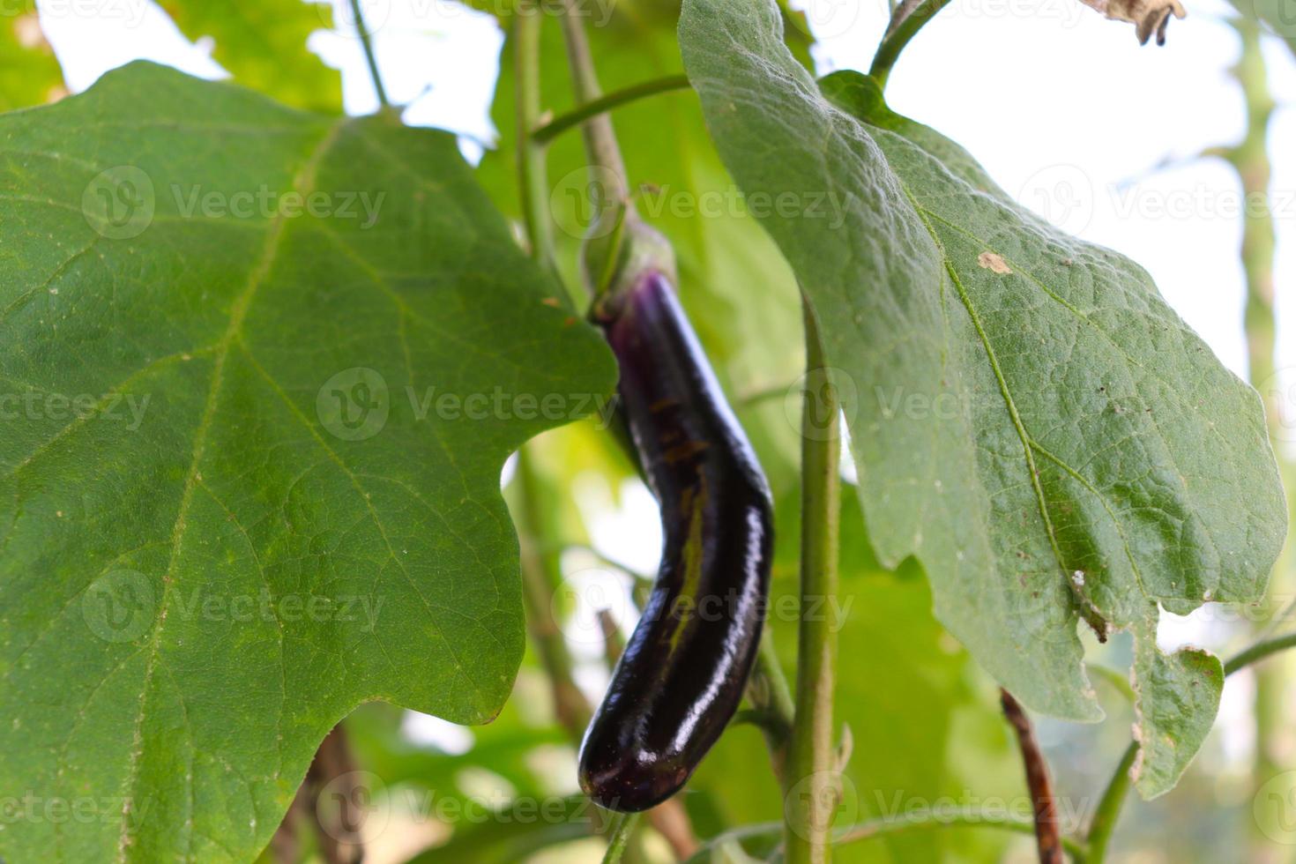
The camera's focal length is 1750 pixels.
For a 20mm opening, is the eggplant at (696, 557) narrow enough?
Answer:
no
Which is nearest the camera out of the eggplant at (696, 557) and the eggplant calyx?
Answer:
It looks like the eggplant is nearer.
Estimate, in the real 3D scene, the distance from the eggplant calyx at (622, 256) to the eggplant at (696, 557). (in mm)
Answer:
roughly 131mm
